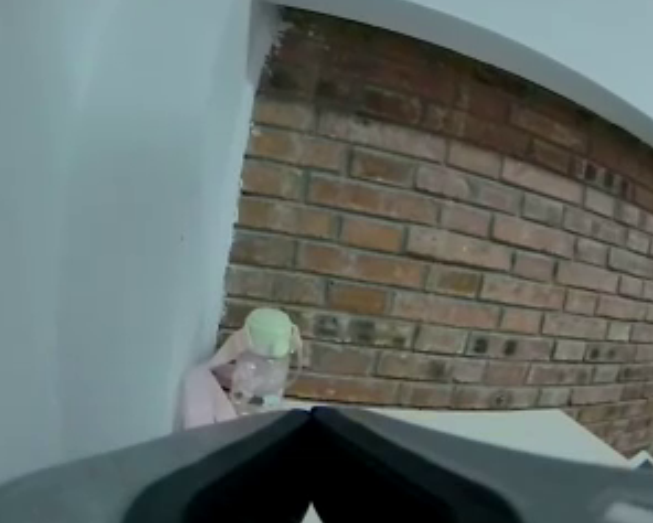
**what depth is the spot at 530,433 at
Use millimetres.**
It's about 586 millimeters away.

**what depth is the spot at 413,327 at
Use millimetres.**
It's about 608 millimeters away.

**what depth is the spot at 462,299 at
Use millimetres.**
It's about 617 millimeters away.

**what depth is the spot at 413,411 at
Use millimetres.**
It's about 623 millimeters away.

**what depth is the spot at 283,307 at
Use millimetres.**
It's about 565 millimeters away.

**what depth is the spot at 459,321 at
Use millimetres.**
It's about 623 millimeters away.

